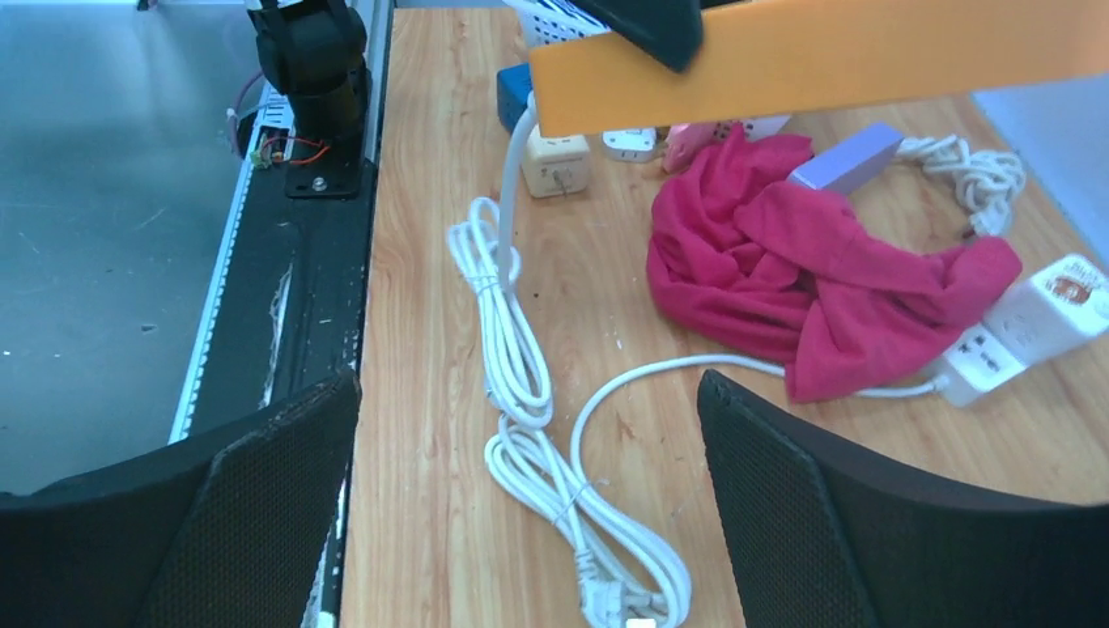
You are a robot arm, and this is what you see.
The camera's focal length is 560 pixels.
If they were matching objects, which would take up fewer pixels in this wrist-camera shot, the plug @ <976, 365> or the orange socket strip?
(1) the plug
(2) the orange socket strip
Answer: (1)
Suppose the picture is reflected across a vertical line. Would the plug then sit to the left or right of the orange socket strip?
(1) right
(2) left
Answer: (2)
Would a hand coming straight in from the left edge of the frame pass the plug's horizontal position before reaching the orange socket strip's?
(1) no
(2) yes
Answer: (1)
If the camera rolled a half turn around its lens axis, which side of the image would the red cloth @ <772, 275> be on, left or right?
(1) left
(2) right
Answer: (1)
